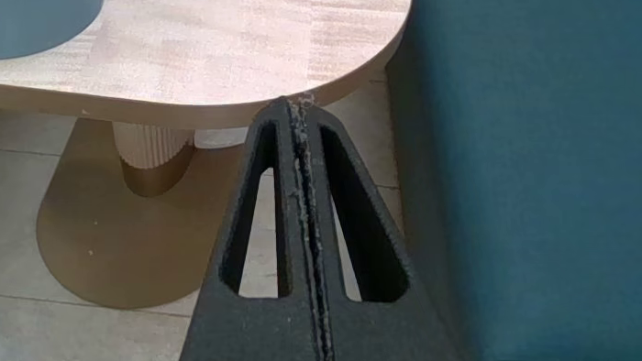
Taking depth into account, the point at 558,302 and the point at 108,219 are 80.4 cm apart.
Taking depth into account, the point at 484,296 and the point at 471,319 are 2.7 cm apart.
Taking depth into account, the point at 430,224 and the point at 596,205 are 18.5 cm apart.
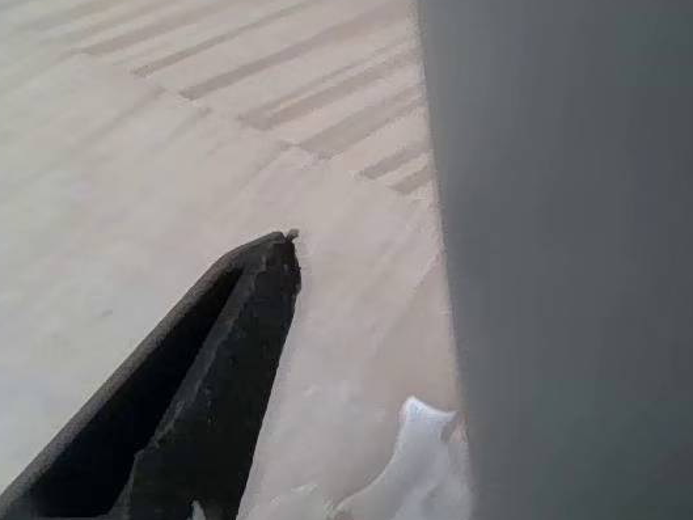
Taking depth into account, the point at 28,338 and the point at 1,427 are 2.4 cm apart.
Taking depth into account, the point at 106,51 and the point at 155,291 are 12.6 cm apart.
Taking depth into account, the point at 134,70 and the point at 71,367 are 13.0 cm apart.
